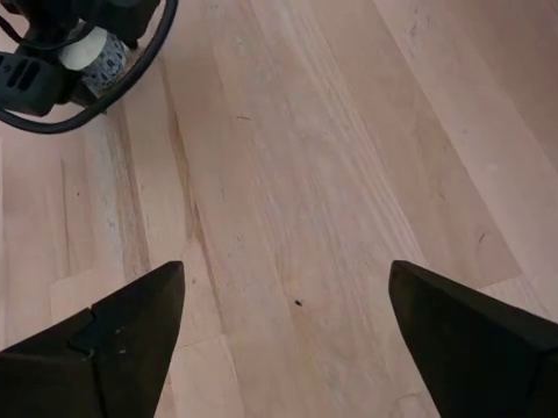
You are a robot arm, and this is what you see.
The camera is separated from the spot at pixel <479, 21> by 29 centimeters.
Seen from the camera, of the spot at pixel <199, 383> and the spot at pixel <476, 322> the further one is the spot at pixel <199, 383>.
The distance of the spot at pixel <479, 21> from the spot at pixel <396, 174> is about 14 centimeters.
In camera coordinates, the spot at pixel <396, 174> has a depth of 27 centimeters.
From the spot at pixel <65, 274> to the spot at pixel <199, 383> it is 15 centimeters.
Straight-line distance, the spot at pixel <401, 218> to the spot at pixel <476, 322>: 19 centimeters.
